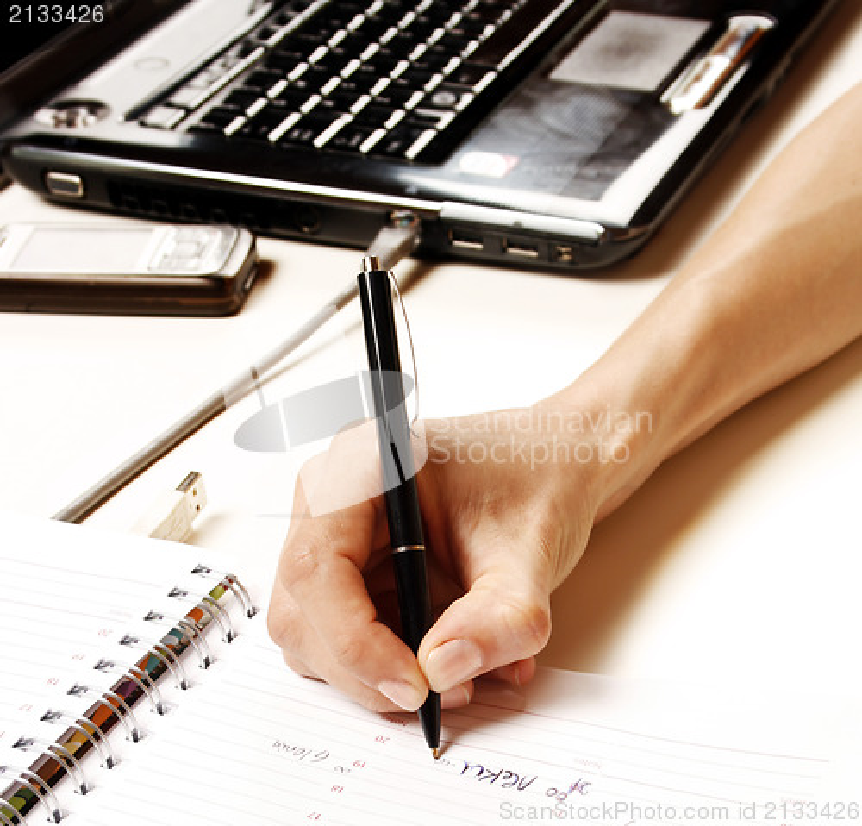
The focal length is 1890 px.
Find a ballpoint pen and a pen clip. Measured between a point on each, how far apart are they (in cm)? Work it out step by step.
Ballpoint pen: pixel (397, 473), depth ≈ 47.4 cm
Pen clip: pixel (409, 342), depth ≈ 48.8 cm
Difference in the image plane ≈ 3.4 cm
Depth difference = 48.8 - 47.4 = 1.4 cm
Distance = sqrt(difference in the image plane^2 + depth difference^2) = sqrt(3.4^2 + 1.4^2) = 3.7 cm
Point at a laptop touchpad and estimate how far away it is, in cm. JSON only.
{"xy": [631, 50], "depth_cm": 71.9}
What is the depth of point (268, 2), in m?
0.752
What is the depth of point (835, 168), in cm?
60.5
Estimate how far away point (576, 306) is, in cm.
62.6
